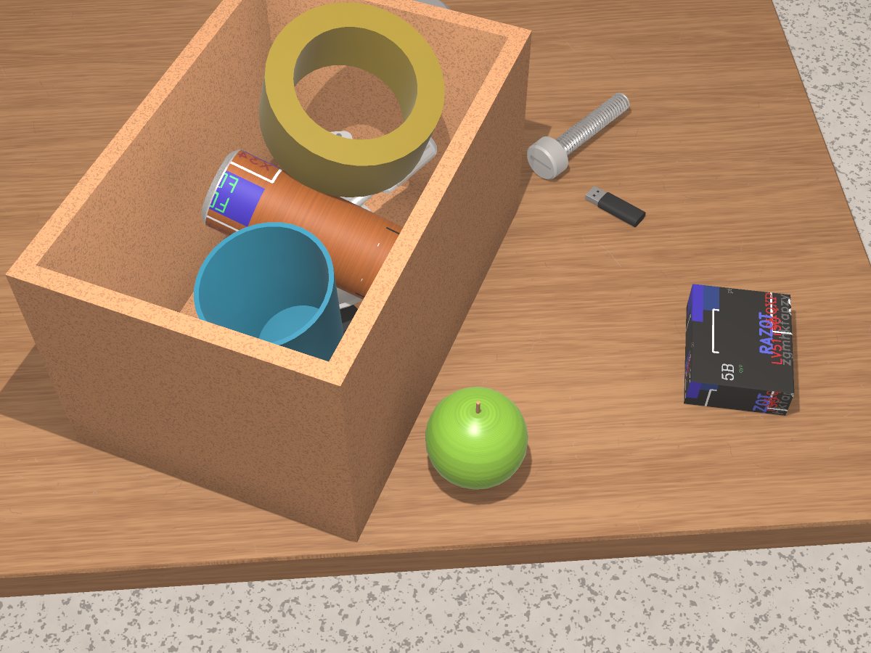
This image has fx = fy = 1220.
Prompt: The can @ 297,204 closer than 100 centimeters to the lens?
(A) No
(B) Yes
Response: B

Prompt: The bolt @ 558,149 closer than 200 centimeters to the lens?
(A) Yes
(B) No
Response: A

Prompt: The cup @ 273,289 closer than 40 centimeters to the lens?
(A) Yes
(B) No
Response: B

